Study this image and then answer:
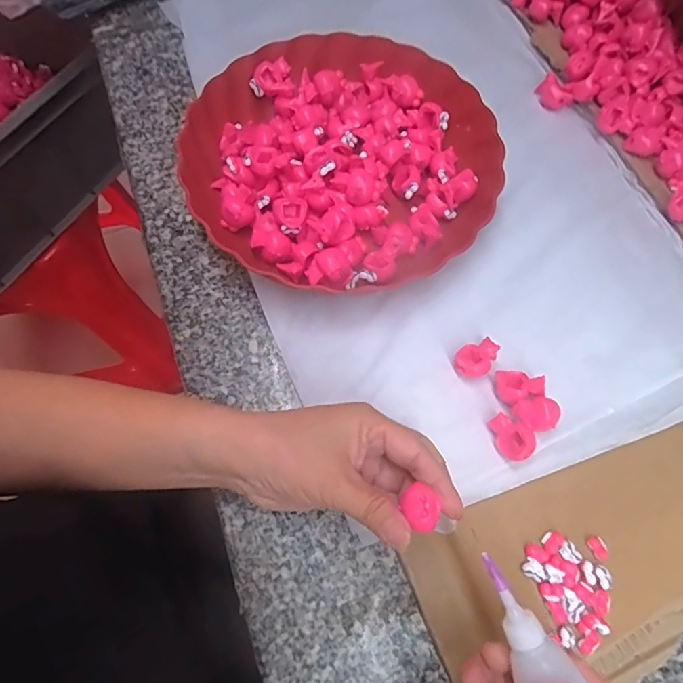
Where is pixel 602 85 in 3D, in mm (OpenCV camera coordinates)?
(232, -229, 431)

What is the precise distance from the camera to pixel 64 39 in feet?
2.66

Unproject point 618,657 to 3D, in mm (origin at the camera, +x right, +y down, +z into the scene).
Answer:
(172, 196, 299)

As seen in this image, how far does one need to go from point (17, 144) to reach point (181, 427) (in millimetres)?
481

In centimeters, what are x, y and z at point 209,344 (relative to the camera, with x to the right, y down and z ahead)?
(-10.1, 0.2, 36.9)

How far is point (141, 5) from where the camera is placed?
498mm

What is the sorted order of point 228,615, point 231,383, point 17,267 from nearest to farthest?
1. point 228,615
2. point 231,383
3. point 17,267

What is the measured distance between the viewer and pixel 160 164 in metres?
0.43

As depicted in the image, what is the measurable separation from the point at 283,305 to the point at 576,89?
0.33 m

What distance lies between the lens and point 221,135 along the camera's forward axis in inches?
15.93

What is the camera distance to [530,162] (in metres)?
0.42

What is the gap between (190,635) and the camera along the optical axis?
299 mm

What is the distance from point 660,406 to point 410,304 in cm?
18.8

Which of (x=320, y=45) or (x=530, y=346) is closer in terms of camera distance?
(x=530, y=346)

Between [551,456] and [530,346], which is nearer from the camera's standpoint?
[551,456]

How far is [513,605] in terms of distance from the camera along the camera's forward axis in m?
0.23

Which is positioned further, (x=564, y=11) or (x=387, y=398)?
(x=564, y=11)

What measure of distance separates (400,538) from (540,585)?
0.12m

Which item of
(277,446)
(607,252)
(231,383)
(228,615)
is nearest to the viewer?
(277,446)

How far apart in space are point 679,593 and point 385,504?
8.50 inches

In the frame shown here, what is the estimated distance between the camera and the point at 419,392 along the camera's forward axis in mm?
344

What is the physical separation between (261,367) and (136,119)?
0.27 metres

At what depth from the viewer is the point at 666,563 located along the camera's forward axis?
0.32 metres
